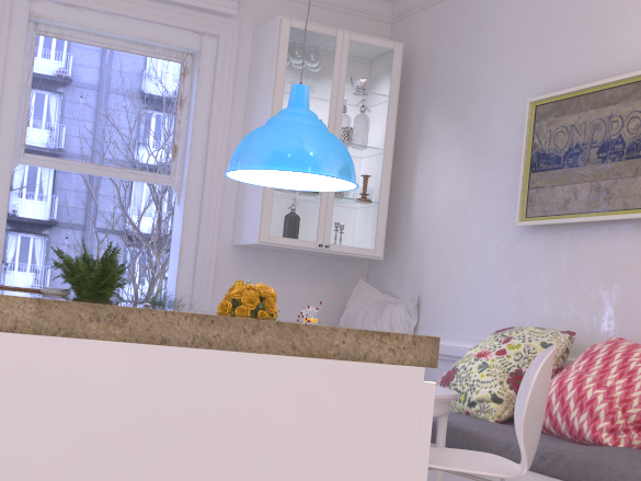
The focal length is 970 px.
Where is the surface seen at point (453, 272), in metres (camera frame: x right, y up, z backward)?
(0.72, -0.18, -5.40)

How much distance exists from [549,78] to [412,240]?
135 centimetres

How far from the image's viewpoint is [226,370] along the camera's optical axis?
4.15 ft

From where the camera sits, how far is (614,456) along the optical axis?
3.37 metres

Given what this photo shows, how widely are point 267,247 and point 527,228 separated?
5.10 ft

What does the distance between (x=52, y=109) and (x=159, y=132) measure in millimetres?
651

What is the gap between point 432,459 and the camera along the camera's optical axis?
3.14 metres

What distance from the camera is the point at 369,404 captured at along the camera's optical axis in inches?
53.5

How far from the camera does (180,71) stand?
231 inches

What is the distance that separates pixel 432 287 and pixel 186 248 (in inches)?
57.2

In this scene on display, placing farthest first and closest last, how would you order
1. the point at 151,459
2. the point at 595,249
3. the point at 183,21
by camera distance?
the point at 183,21
the point at 595,249
the point at 151,459

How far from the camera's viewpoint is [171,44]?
574cm

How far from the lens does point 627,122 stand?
428 centimetres

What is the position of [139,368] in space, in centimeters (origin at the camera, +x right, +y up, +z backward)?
(-23, -16, -121)

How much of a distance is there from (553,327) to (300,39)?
87.3 inches

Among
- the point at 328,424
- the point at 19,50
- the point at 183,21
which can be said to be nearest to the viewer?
the point at 328,424

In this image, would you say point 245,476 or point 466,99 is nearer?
point 245,476

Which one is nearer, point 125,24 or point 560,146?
point 560,146

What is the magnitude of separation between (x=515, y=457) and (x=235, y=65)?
10.5 ft

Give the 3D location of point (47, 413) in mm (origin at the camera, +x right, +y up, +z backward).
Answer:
(-333, -211, -1159)

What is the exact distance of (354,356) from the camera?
4.42ft

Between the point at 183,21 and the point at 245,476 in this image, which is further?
the point at 183,21

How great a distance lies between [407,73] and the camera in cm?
612
